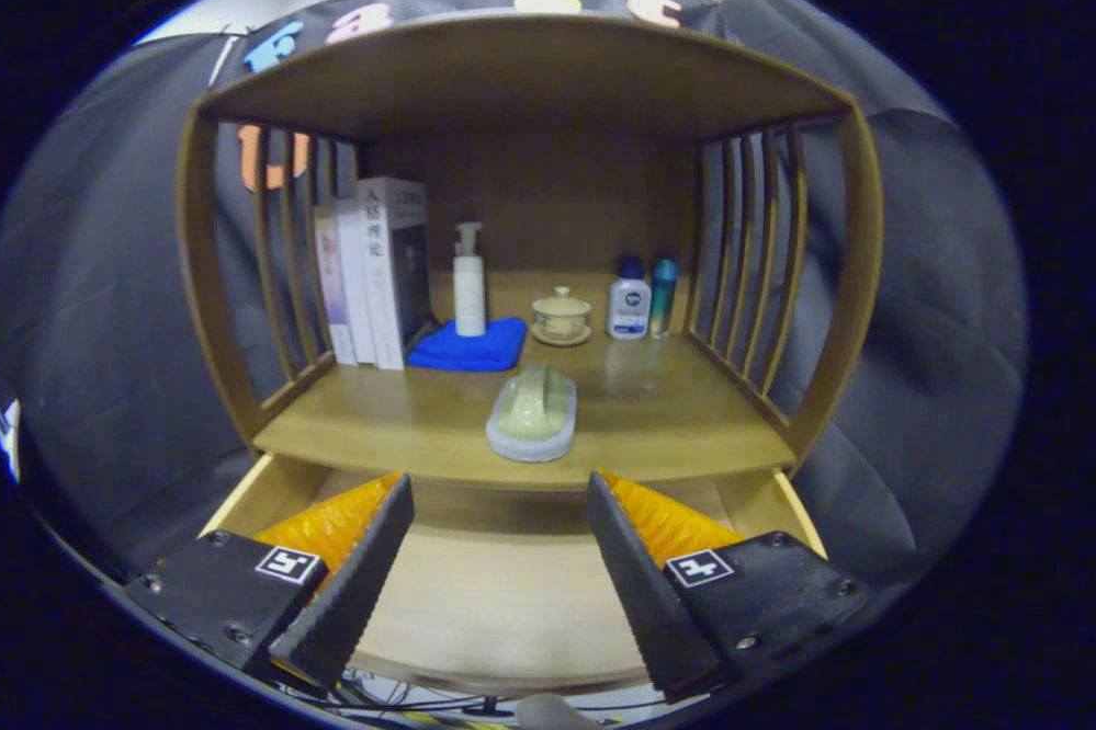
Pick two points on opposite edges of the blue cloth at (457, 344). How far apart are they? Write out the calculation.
Real size: about 14.0 cm
Edge pixels: (417, 344), (522, 344)
Size in pixels = 522 - 417 = 105 px
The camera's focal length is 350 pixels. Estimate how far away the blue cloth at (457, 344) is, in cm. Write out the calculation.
Depth = focal length * real size / size in pixels = 350 * 14.0 / 105 = 46.7 cm
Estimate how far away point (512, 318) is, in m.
0.562
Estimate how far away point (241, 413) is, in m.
0.260
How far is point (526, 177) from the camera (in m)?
0.466
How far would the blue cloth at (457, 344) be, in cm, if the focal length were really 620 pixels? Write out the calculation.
Depth = focal length * real size / size in pixels = 620 * 14.0 / 105 = 82.7 cm
